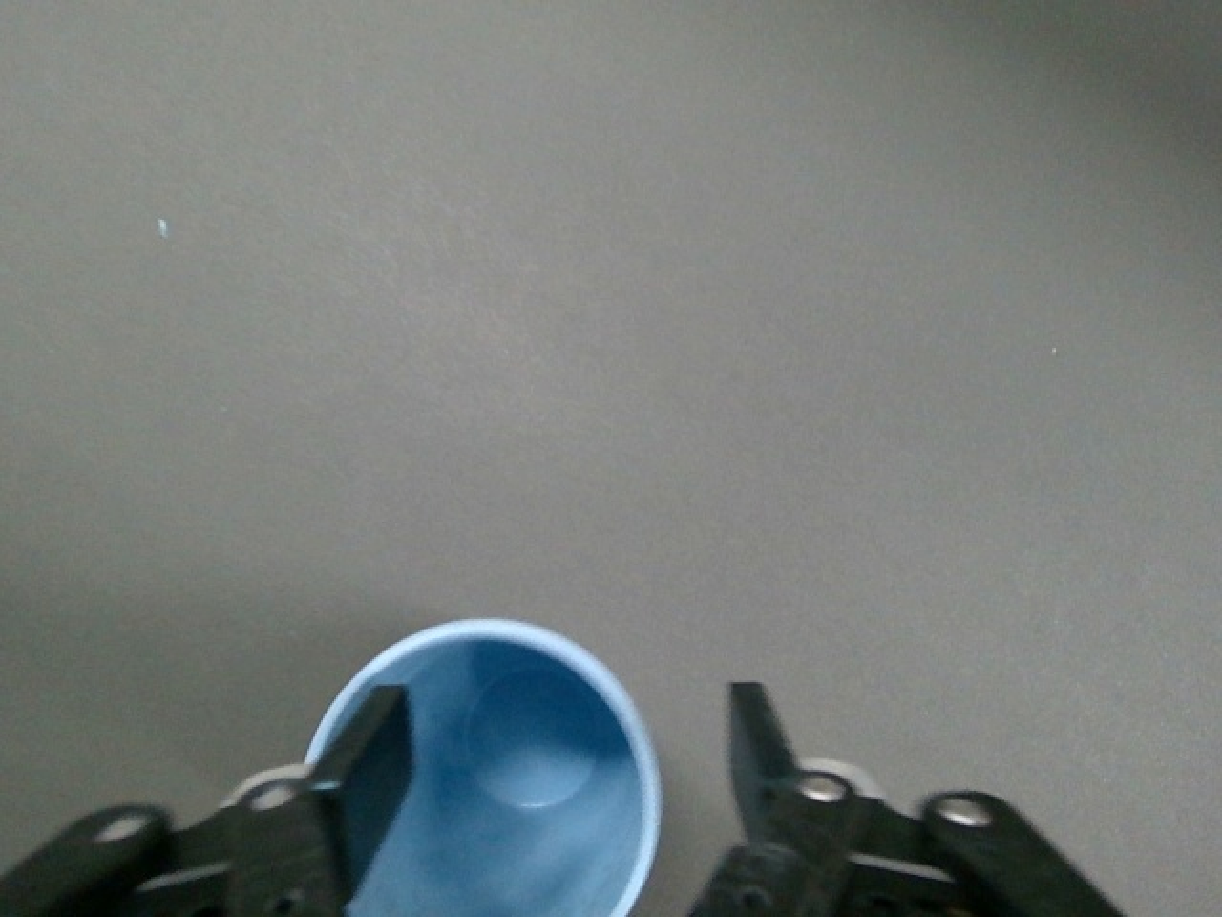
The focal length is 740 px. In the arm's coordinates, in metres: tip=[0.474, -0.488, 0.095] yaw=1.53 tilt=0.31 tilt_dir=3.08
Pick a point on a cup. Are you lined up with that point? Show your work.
Cup: at (516, 767)
Spot straight below the gripper: (586, 709)
Offset right in the picture ≈ -0.022 m
Offset up in the picture ≈ -0.017 m
Picture right, in the arm's axes = (cos(yaw), sin(yaw)) = (cos(1.53), sin(1.53)) = (0.041, 0.999)
Picture up, in the arm's axes = (-sin(yaw), cos(yaw)) = (-0.999, 0.041)
Move = offset right * picture right + offset up * picture up = -0.022 * (0.041, 0.999) + (-0.017) * (-0.999, 0.041) = (0.016, -0.023) m
New position = tip + move = (0.474, -0.488) + (0.016, -0.023) = (0.490, -0.511) m
Length of the move = sqrt(0.016^2 + (-0.023)^2) = 0.028 m
Lined up (within 0.02 m)? 0.028 >= 0.02, so no
